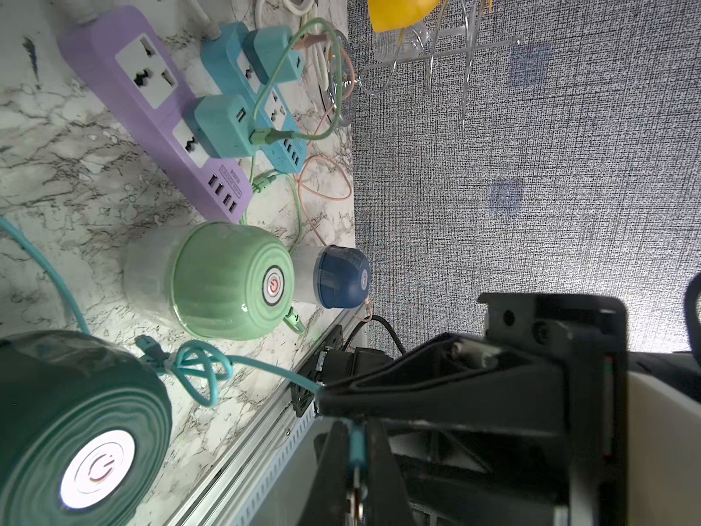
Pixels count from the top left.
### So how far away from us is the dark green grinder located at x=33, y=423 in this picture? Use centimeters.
I'd estimate 9.9 centimeters.

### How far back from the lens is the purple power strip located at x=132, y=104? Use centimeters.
Maybe 20.0 centimeters.

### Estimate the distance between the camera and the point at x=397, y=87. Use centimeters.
Around 65.3 centimeters.

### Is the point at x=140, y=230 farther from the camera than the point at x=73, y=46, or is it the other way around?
It would be the point at x=140, y=230.

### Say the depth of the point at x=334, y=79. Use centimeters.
51.6 centimeters, roughly.

